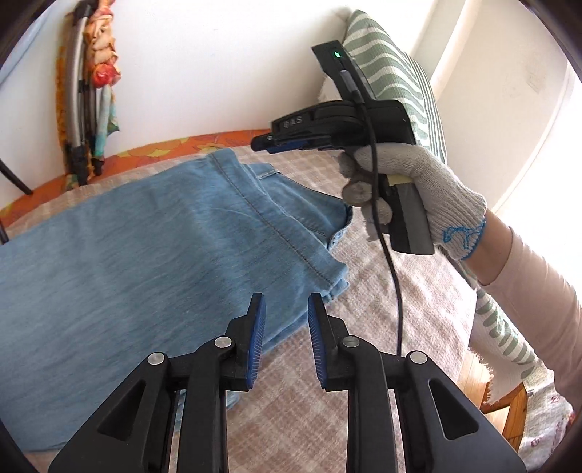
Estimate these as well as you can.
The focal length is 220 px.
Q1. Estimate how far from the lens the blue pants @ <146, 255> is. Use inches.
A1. 7.5 inches

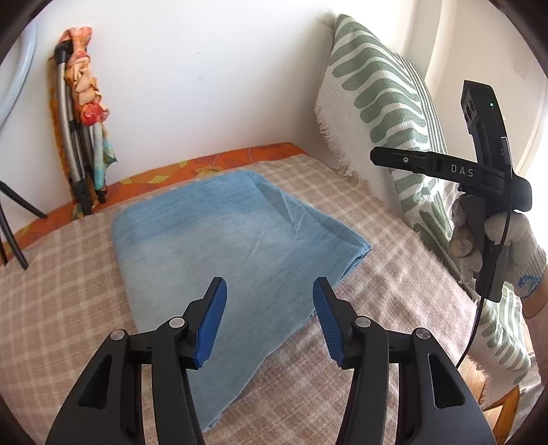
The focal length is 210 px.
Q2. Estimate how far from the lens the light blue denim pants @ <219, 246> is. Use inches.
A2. 9.2 inches

